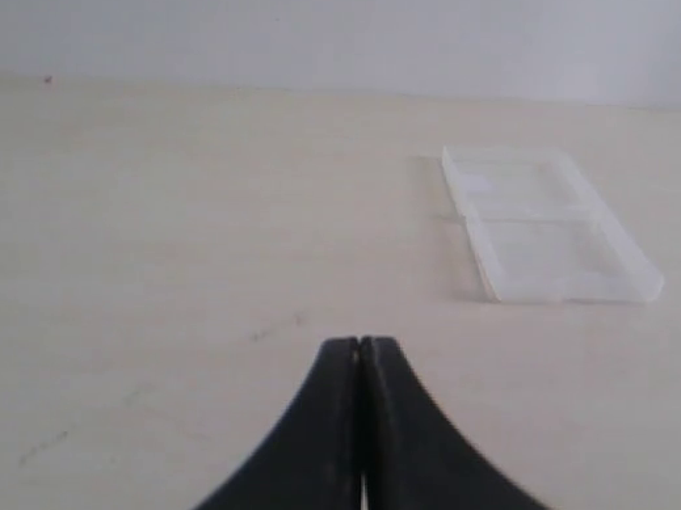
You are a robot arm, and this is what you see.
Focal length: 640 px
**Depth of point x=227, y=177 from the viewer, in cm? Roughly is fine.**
approximately 52 centimeters

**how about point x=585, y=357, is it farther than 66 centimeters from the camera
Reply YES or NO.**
NO

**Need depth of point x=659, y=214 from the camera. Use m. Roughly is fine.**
approximately 0.52 meters

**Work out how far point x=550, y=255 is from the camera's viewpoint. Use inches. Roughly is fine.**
approximately 18 inches

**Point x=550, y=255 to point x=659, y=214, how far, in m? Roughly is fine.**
approximately 0.12 meters

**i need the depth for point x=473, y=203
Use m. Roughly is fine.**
approximately 0.51 meters

